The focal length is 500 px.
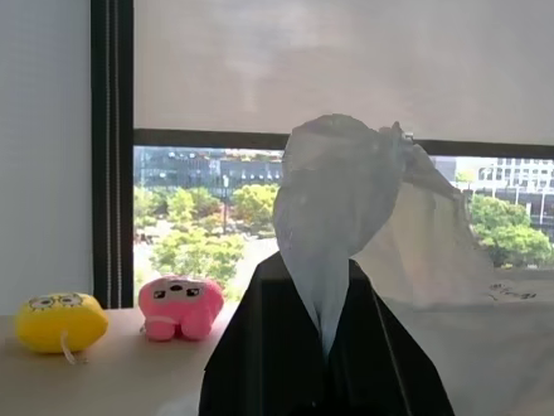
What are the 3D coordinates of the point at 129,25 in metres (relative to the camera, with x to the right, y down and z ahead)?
(-0.234, -0.288, 0.789)

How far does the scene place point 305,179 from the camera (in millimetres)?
93

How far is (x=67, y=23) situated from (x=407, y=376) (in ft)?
2.73

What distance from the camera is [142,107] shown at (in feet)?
2.75

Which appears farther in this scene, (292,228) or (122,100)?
(122,100)

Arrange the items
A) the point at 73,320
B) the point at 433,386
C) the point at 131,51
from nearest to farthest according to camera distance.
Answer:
1. the point at 433,386
2. the point at 73,320
3. the point at 131,51

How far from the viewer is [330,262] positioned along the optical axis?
77mm

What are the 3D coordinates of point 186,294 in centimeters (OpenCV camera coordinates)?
(-9.9, 9.6, 54.4)

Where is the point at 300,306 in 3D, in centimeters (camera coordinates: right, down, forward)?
(0.3, 1.4, 7.0)

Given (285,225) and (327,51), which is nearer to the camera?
(285,225)

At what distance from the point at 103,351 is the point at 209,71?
51.3cm

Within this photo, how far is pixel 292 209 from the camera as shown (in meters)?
0.09

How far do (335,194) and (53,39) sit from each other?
31.29 inches

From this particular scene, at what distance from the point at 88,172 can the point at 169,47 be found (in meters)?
0.24

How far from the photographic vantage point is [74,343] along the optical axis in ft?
1.59

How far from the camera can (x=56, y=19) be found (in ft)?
2.47

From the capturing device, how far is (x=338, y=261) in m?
0.08

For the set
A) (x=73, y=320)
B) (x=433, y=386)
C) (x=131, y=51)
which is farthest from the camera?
(x=131, y=51)

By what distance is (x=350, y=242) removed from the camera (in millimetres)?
81

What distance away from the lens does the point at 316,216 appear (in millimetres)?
84

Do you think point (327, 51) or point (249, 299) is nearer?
point (249, 299)

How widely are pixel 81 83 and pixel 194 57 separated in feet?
0.62

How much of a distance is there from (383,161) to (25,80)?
2.552 feet
